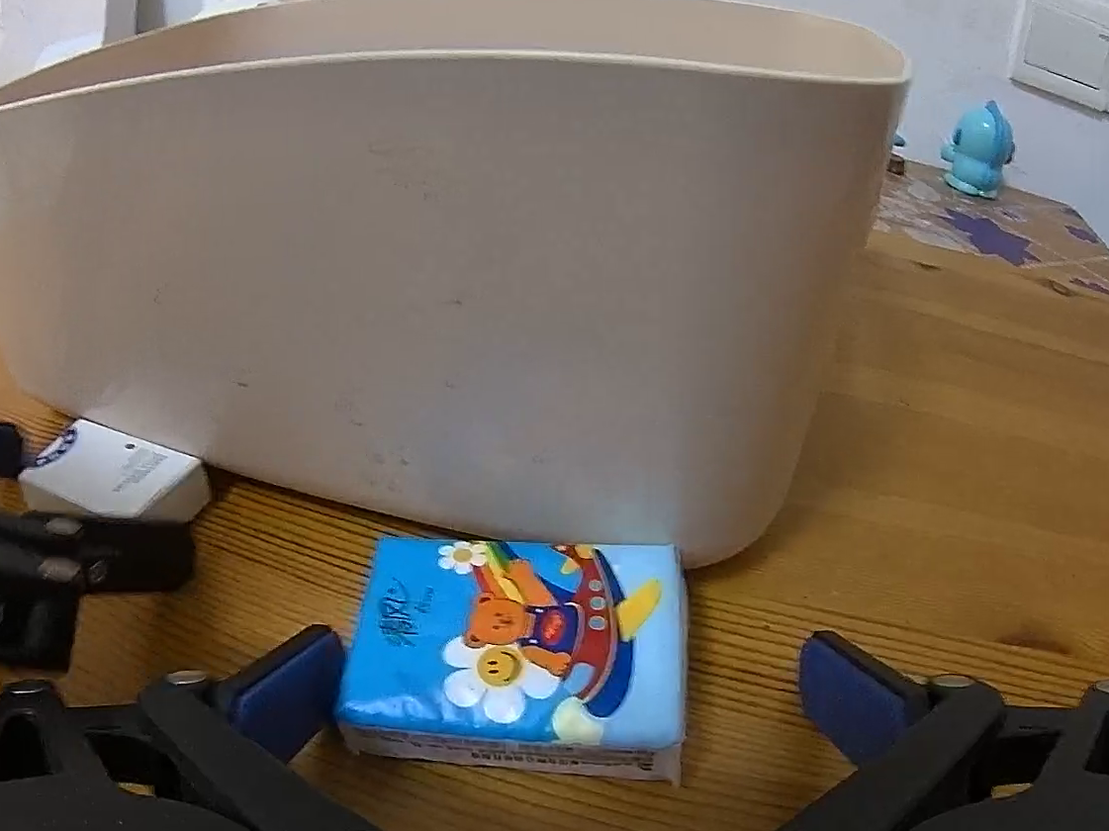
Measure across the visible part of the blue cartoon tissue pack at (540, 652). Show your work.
Real span ≈ 5.9 cm
Edge pixels: (353, 637), (684, 665)
Apparent span = √((684 - 353)² + (665 - 637)²) = 332 px
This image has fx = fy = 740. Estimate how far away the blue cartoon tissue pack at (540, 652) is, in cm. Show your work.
Depth = focal length × real span / apparent span = 740 × 5.9 / 332 = 13.2 cm
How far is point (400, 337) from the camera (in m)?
0.14
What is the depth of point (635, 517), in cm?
15.8
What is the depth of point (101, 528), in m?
0.14
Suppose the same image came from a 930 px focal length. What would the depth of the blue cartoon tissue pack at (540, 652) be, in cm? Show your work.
Depth = focal length × real span / apparent span = 930 × 5.9 / 332 = 16.5 cm
